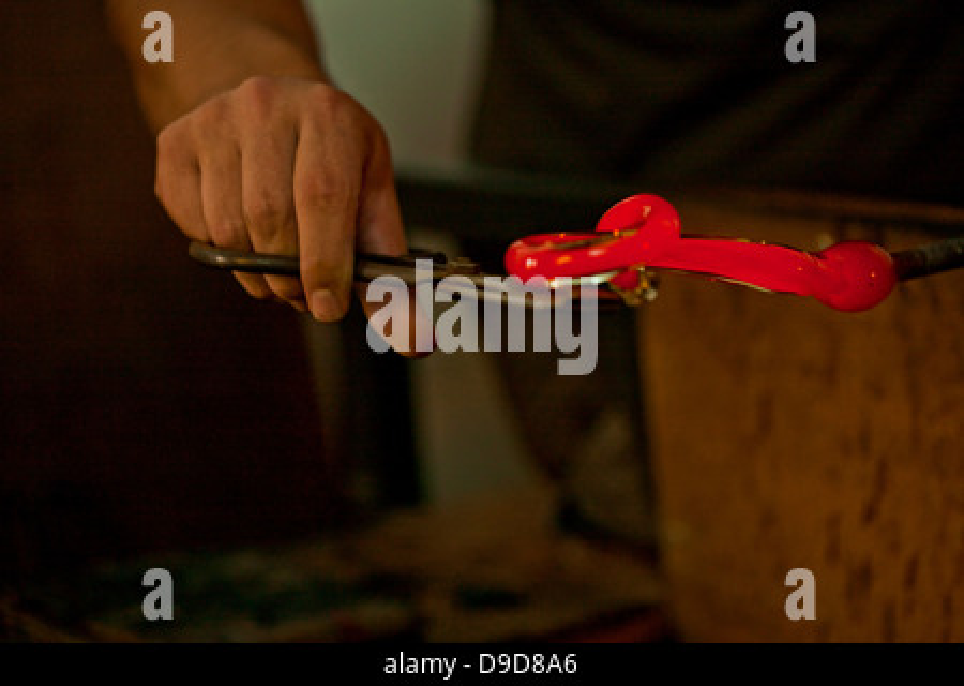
Distance between the metal tongs seen at (425, 275) and the tong handle seen at (292, 264) please
I need it in centimeters. Use a full sentence.

The estimated distance from the tong handle seen at (292, 264) to the metal tongs seen at (425, 275) is 8.1 cm.

Find the distance between the point at (778, 329) and the glowing red hot glass seen at (703, 256). I need it in centimeters. Use a full sentence.

The 3D distance between the point at (778, 329) and the glowing red hot glass seen at (703, 256) comes to 33.3 cm.

The point at (943, 504) vs the metal tongs seen at (425, 275), which is nearer the lens? Use a full sentence.

Of the point at (943, 504) and the metal tongs seen at (425, 275), nearest the camera position is the metal tongs seen at (425, 275).

Estimate how far from the lens the glowing red hot glass is. I need it in centimeters. Use a full sentence.

The camera depth at the glowing red hot glass is 67.1 cm.

